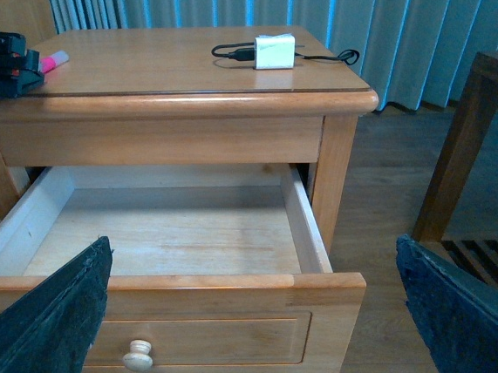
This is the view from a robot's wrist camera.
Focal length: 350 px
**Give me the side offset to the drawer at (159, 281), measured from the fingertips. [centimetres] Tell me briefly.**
From here, 5.5cm left.

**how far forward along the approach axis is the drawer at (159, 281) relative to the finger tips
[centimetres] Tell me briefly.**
11.4cm from the fingertips.

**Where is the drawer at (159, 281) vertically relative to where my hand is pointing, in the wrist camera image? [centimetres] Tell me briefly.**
That's 14.3cm down, gripper frame.

